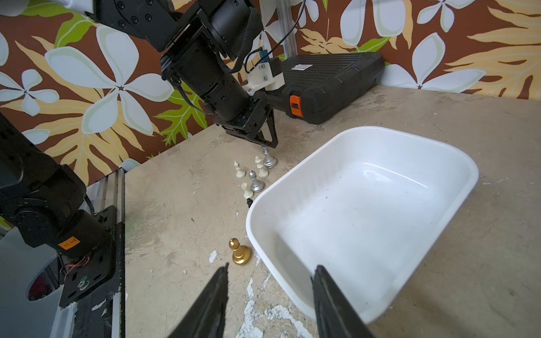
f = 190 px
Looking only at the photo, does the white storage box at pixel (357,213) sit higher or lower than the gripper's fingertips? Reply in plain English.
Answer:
In the photo, the white storage box at pixel (357,213) appears higher than the gripper's fingertips.
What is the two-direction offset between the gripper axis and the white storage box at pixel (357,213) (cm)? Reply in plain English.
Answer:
To center the white storage box at pixel (357,213) on the tool axis, the gripper moves 12.2 cm to the right and 8.2 cm down.
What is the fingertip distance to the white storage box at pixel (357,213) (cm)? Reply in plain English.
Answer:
The distance from the fingertips to the white storage box is 20.9 cm.
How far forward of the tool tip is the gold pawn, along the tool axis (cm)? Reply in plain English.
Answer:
The approach-axis offset between the TCP and the gold pawn is 12.2 cm.
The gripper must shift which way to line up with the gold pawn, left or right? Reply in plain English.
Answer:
In this image, the gold pawn sits on the gripper's left.
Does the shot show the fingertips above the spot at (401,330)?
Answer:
Yes.
